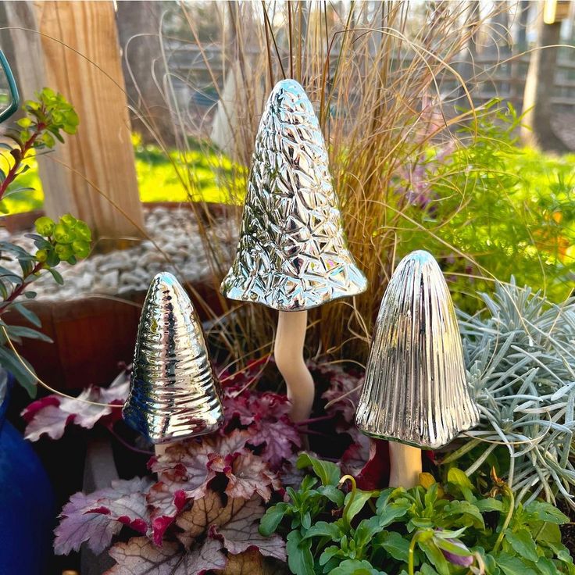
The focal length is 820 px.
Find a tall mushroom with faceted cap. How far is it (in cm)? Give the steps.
Position in the image: (291, 234)
Opposite edges: (288, 80), (298, 419)
Span in pixels = sqrt((298 - 288)^2 + (419 - 80)^2) = 339 px
Physical span ≈ 28.0 cm
Distance from the camera = focal length * physical span / span in pixels = 820 * 28.0 / 339 = 67.7 cm
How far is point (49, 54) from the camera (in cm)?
100.7
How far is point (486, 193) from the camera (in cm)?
89.2
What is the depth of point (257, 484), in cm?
69.2
